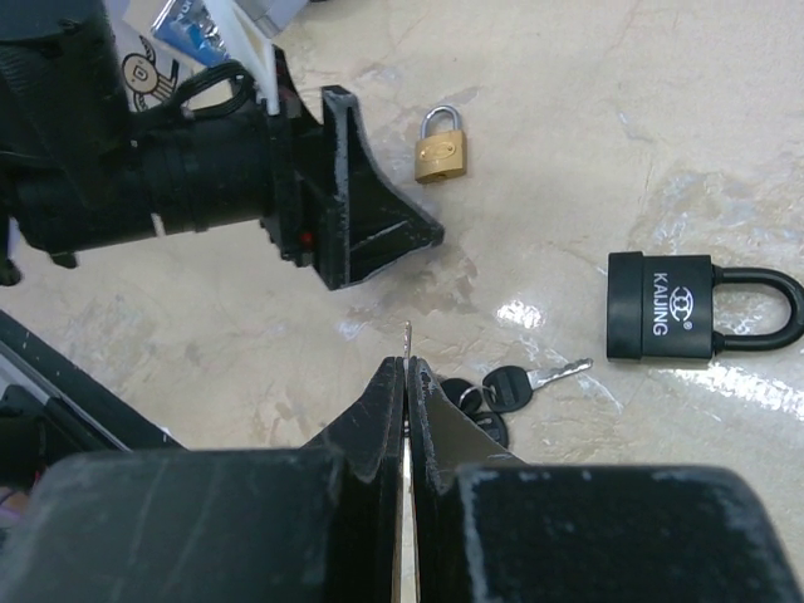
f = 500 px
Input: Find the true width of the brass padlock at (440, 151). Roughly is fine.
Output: roughly 4cm
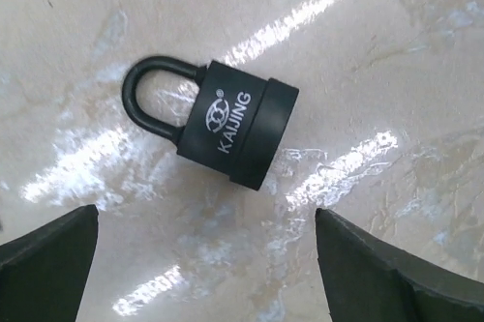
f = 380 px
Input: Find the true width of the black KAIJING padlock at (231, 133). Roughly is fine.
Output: roughly 5cm
